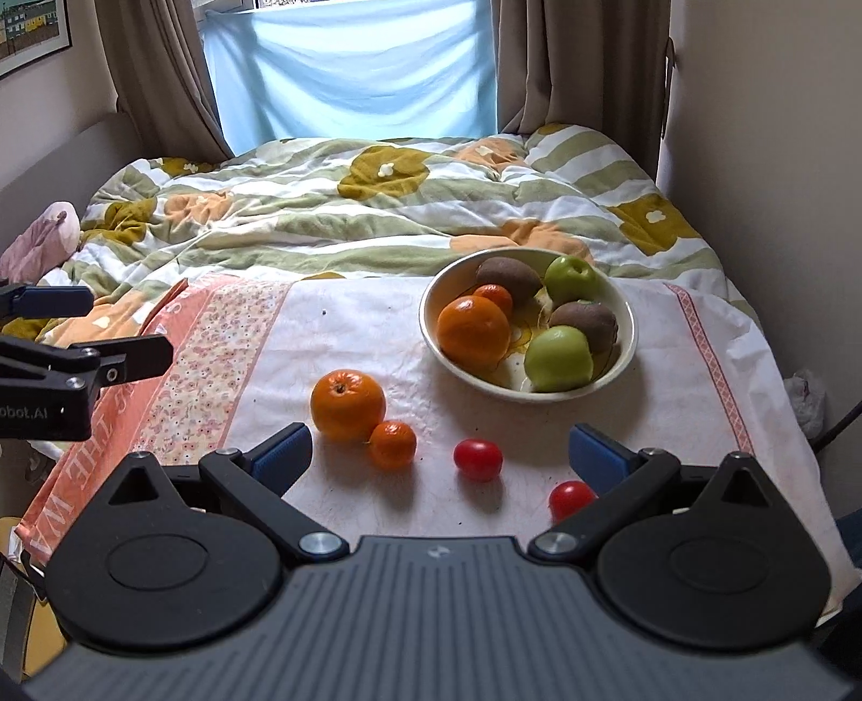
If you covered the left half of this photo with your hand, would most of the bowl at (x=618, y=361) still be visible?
yes
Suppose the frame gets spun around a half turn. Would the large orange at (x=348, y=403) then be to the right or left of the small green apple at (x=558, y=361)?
right
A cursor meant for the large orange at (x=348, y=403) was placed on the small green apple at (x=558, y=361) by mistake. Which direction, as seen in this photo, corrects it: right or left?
left
